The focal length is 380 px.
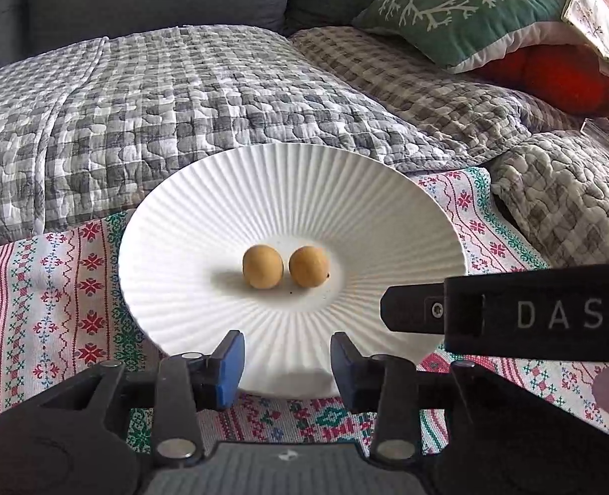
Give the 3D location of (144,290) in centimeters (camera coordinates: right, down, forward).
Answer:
(-8.6, 2.3, 18.8)

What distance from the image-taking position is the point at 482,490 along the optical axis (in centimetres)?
4.6

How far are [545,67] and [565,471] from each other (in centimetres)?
56.7

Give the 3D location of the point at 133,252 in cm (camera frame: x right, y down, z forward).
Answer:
(-10.1, 0.2, 20.5)

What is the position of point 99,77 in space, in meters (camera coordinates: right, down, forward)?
(-0.256, -0.218, 0.387)

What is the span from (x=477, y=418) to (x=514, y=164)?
32.1 cm

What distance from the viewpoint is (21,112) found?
0.274m

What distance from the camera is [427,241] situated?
0.237 metres

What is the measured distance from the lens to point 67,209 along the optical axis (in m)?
0.252

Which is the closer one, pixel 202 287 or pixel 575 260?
pixel 202 287

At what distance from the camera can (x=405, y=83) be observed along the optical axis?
436 millimetres

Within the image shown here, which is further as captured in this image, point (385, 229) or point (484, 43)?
point (484, 43)

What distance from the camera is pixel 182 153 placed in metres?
0.282

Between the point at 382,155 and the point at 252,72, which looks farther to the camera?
the point at 252,72

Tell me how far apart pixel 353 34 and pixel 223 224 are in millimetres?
566

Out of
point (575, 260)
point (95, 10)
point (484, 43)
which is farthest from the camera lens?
point (95, 10)

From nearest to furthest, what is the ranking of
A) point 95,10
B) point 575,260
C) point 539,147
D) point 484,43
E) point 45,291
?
point 45,291
point 575,260
point 539,147
point 484,43
point 95,10

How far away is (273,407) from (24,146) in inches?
11.15

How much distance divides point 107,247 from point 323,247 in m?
0.157

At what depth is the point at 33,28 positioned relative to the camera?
0.506 meters

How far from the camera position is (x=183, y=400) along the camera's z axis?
7.6cm

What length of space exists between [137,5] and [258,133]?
508 mm

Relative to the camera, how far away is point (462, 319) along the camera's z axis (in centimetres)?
7.8
